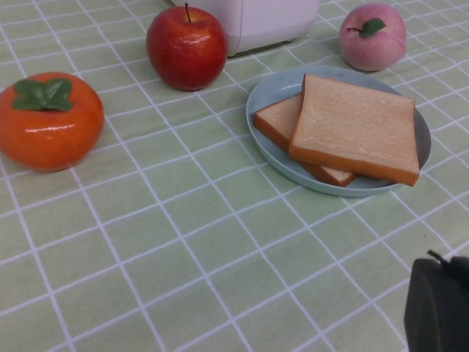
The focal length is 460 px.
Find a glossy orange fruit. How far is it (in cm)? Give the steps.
Pixel: (47, 111)
Endpoints: (31, 76), (64, 169)
Size in pixels = √((64 - 31)² + (169 - 76)²) = 99 px
Physical size ≈ 7.9 cm
Depth = focal length · physical size / size in pixels = 460 · 7.9 / 99 = 36.7 cm
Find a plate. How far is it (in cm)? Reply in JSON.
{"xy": [280, 85], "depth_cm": 49.3}
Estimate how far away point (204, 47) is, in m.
0.43
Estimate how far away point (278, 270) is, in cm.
34.1
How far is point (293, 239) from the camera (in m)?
0.36
